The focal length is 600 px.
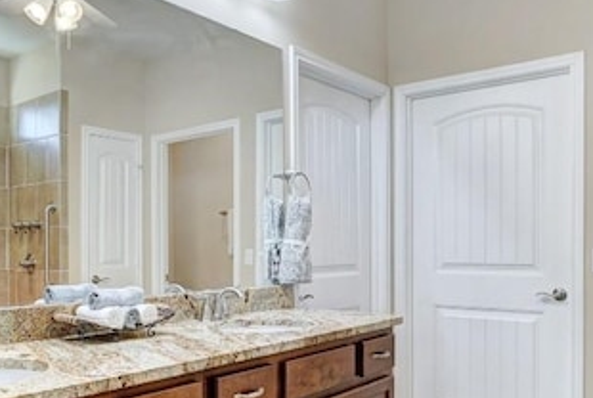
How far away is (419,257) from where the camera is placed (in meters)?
3.44

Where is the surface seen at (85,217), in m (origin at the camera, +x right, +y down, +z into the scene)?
(-0.69, 0.06, 1.90)

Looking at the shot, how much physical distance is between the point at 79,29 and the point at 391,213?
2058 millimetres

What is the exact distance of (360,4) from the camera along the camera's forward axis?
338cm

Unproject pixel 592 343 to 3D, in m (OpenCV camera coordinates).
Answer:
(1.38, 0.69, 2.89)

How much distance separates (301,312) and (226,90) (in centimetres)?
97

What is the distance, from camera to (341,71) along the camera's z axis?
3149 millimetres

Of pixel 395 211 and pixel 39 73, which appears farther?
pixel 395 211

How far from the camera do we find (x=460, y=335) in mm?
3310

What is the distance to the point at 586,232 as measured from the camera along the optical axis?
2942mm

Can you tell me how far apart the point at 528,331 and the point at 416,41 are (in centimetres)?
168

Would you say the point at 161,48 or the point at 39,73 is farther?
the point at 161,48

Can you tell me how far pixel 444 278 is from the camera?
3.37 meters

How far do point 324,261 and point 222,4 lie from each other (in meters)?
1.33

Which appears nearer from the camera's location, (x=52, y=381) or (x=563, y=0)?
(x=52, y=381)

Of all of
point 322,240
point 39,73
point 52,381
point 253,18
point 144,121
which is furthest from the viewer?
point 322,240

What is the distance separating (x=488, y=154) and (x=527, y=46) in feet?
1.80

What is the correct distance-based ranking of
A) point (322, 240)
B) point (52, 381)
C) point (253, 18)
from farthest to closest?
point (322, 240), point (253, 18), point (52, 381)

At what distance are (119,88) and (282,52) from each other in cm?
93

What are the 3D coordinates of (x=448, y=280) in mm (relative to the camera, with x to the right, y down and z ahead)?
(830, 455, 3359)

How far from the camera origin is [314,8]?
3015mm

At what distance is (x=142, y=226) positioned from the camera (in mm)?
2092

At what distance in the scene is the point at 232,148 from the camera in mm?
2523
